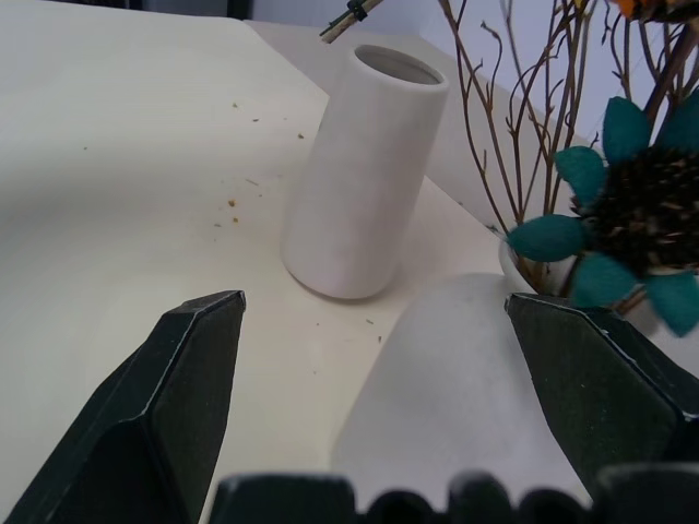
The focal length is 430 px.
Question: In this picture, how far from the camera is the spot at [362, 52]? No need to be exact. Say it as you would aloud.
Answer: two hundred twenty-five millimetres

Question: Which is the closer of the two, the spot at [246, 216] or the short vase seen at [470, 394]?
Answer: the short vase seen at [470, 394]

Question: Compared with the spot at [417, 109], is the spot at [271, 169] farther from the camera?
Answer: yep

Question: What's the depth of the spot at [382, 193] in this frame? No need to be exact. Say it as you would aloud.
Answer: two hundred forty-one millimetres

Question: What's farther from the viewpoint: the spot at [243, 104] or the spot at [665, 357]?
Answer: the spot at [243, 104]

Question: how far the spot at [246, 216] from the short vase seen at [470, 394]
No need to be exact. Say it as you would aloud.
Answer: two hundred forty-seven millimetres

